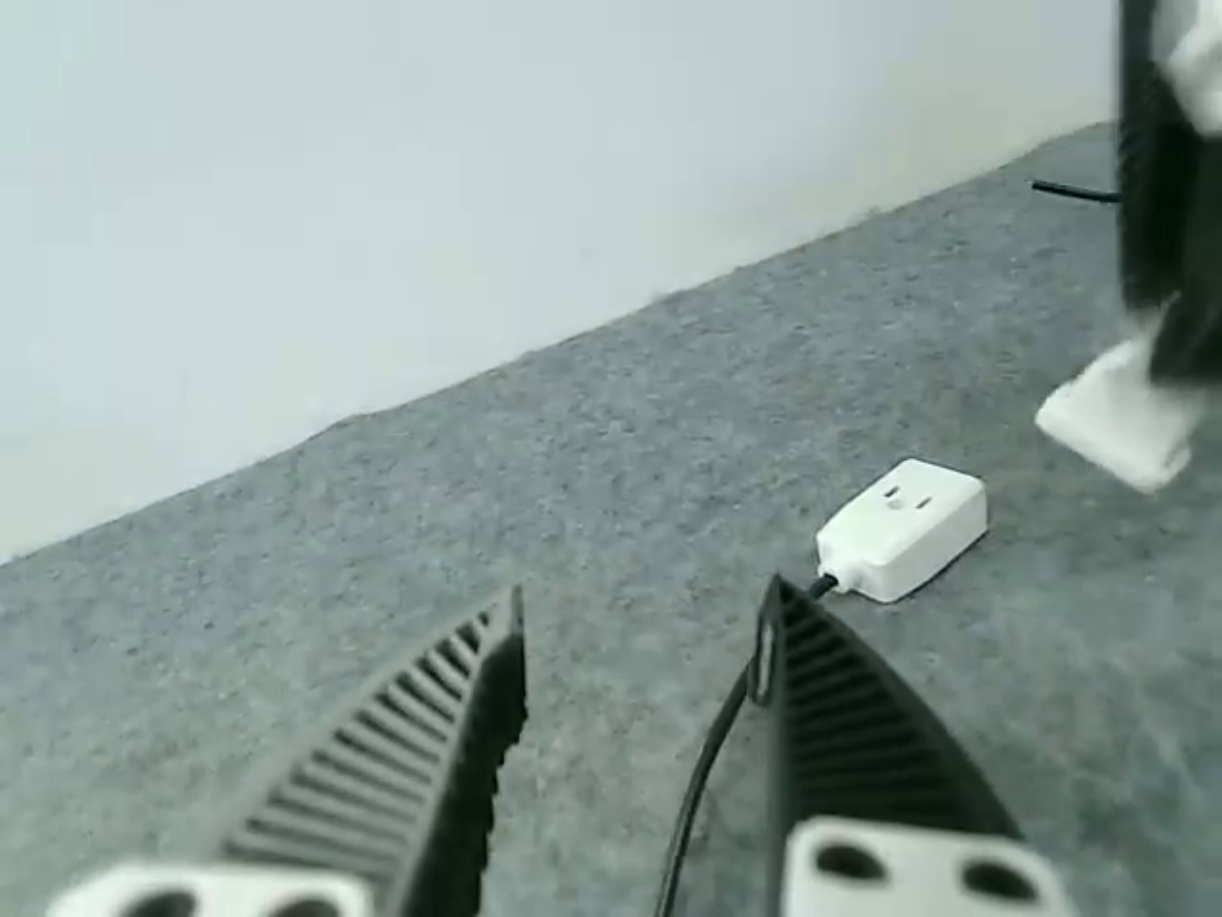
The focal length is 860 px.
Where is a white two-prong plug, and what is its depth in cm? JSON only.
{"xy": [923, 514], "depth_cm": 25.2}
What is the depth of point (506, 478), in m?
0.372
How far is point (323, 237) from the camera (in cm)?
41.5
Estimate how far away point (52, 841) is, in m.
0.299
